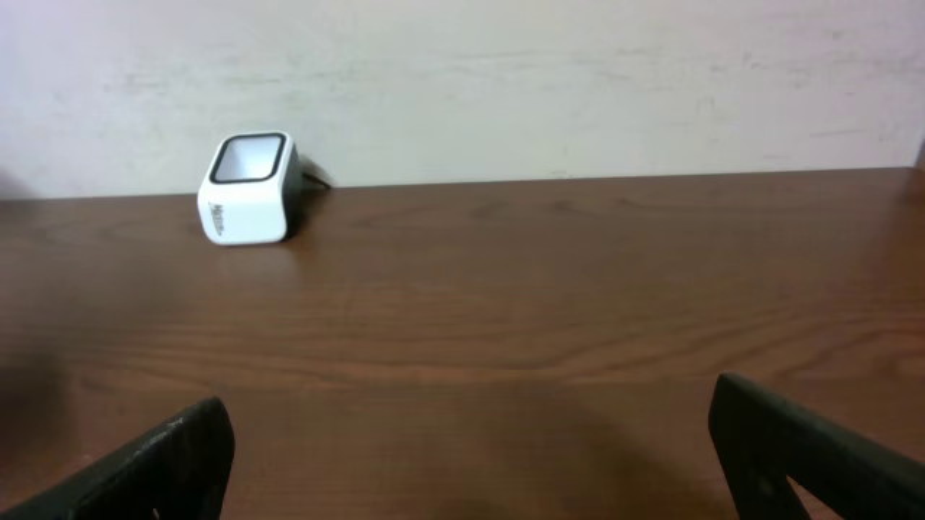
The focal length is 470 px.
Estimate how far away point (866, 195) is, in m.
0.52
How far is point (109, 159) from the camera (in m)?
0.61
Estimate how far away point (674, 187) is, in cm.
56.6
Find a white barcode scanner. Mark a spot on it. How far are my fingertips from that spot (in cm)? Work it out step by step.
Where the fingertips would meet: at (457, 430), depth ≈ 9.5 cm
White barcode scanner: at (252, 182), depth ≈ 47.7 cm
Ahead = object depth - fingertip depth = 47.7 - 9.5 = 38.2 cm
Right of the fingertips ≈ -21.0 cm
Down from the fingertips ≈ -11.2 cm
Straight-line distance = √(ahead² + right² + down²) = √(38.2² + (-21.0)² + (-11.2)²) = 45.0 cm
